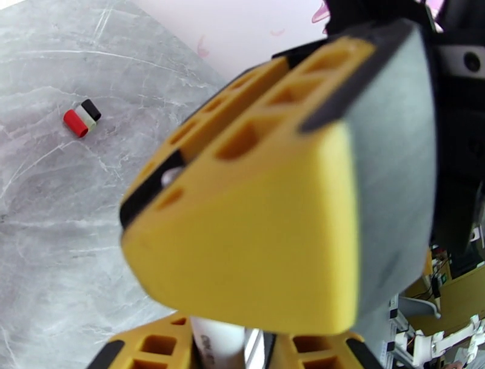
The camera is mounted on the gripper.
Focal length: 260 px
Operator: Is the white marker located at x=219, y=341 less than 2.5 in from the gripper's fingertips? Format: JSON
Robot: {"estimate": true}
